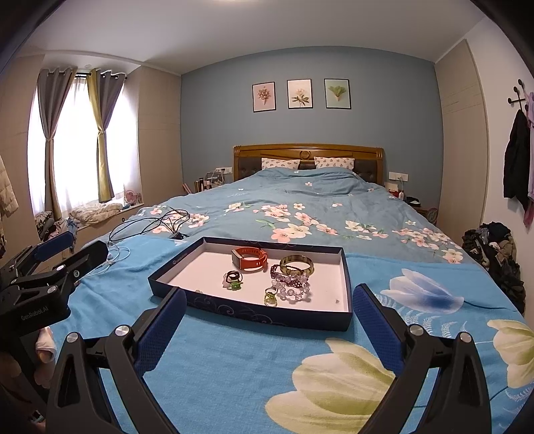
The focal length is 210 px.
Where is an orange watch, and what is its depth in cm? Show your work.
Location: (242, 259)
Edge pixels: (232, 258), (267, 257)
Span in the image = √((267 − 232)² + (258 − 257)²) = 35 px
Real span ≈ 6.4 cm
Distance from the camera = focal length × real span / span in the image = 210 × 6.4 / 35 = 38.4 cm
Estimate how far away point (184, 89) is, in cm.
238.6
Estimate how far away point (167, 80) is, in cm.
209.4
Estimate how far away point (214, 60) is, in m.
2.054
